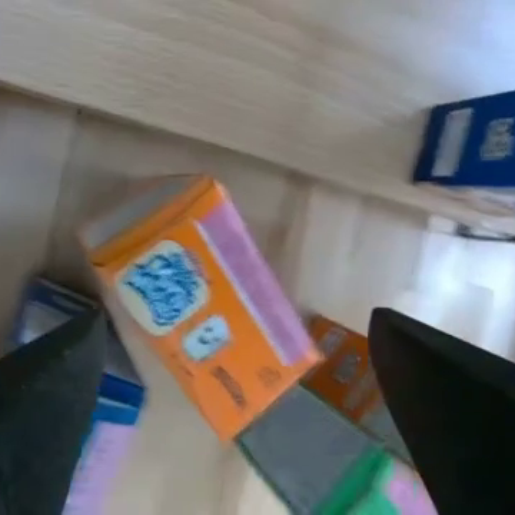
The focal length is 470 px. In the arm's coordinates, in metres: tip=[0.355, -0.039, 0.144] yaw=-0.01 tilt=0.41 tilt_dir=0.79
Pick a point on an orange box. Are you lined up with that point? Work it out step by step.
Orange box: at (196, 299)
Going straight down, the gripper lands at: (212, 313)
Error right in the picture ≈ -0.005 m
Error up in the picture ≈ 0.005 m
Picture right, in the arm's axes = (cos(yaw), sin(yaw)) = (cos(-0.01), sin(-0.01)) = (1.000, -0.010)
Picture up, in the arm's axes = (-sin(yaw), cos(yaw)) = (0.010, 1.000)
Move = error right * picture right + error up * picture up = -0.005 * (1.000, -0.010) + 0.005 * (0.010, 1.000) = (-0.005, 0.005) m
Target = tip + move = (0.355, -0.039) + (-0.005, 0.005) = (0.350, -0.034) m
Length of the move = sqrt((-0.005)^2 + 0.005^2) = 0.007 m
Lined up (within 0.02 m)? 0.007 < 0.02, so yes
